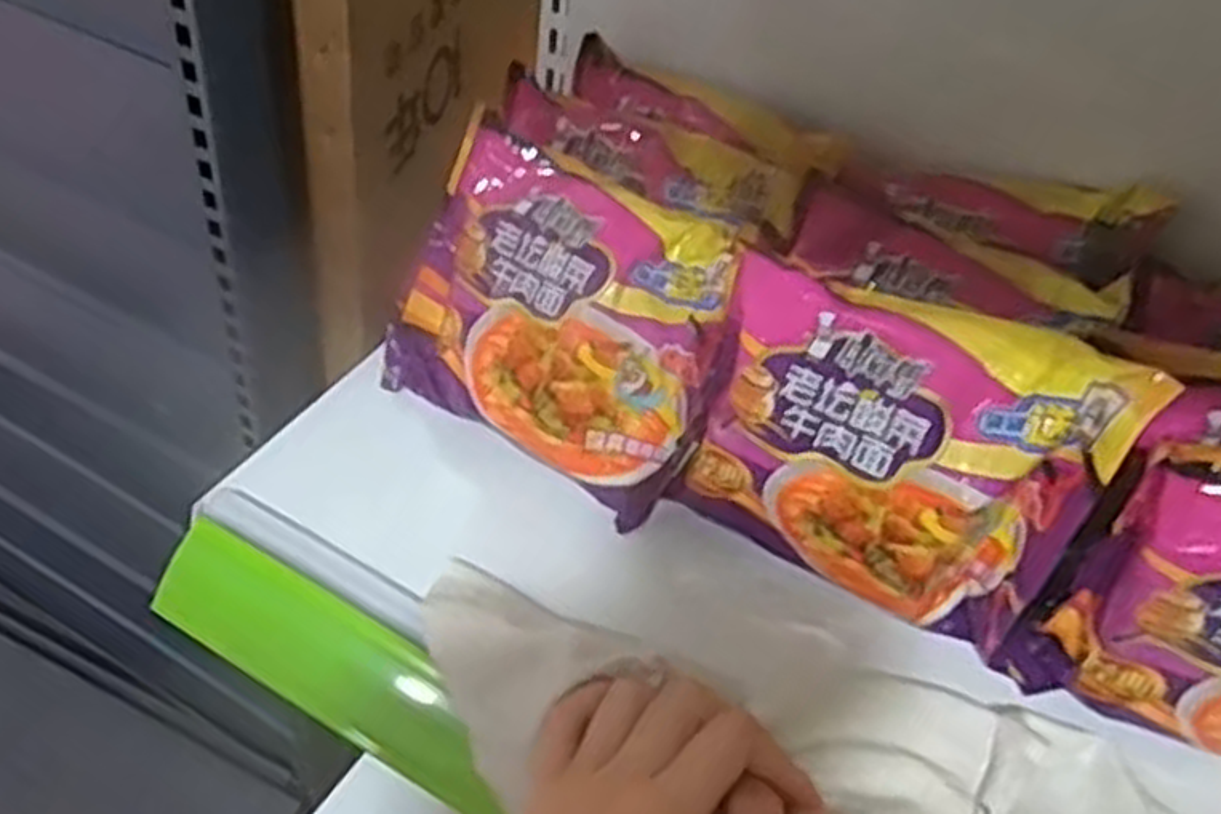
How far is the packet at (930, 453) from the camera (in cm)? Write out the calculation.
Edges: (740, 261), (1152, 421)
Real size ≈ 18.4 cm
Size in pixels = √((1152 - 740)² + (421 - 261)²) = 442 px
Focal length ≈ 1130 px
Depth = focal length × real size / size in pixels = 1130 × 18.4 / 442 = 47.0 cm
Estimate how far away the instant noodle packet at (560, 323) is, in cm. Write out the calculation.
Edges: (418, 257), (714, 393)
Real size ≈ 15.4 cm
Size in pixels = √((714 - 418)² + (393 - 257)²) = 326 px
Depth = focal length × real size / size in pixels = 1130 × 15.4 / 326 = 53.4 cm
